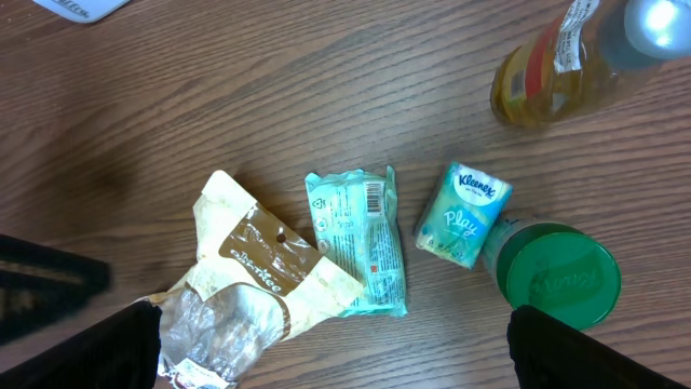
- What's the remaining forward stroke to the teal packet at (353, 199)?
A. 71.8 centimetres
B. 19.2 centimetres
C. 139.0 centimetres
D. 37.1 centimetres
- B
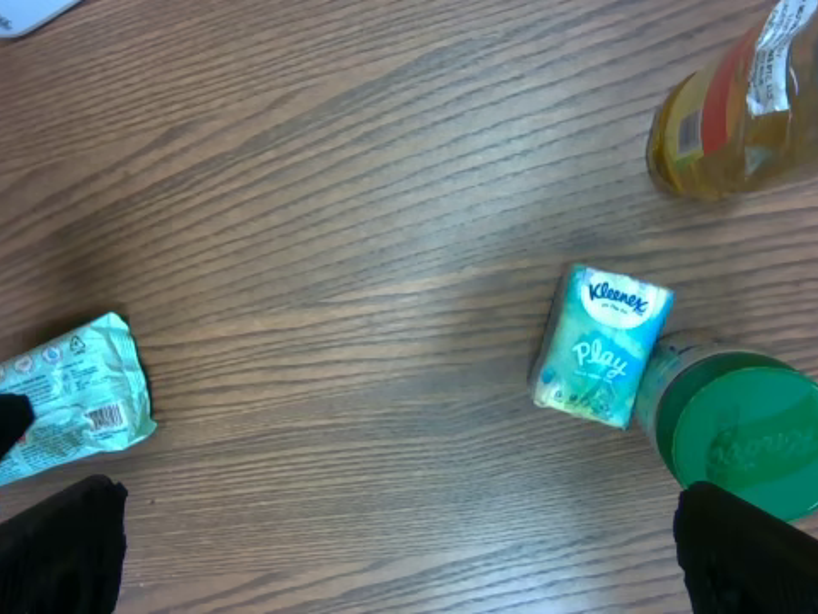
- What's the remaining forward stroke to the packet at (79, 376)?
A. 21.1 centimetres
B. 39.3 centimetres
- A
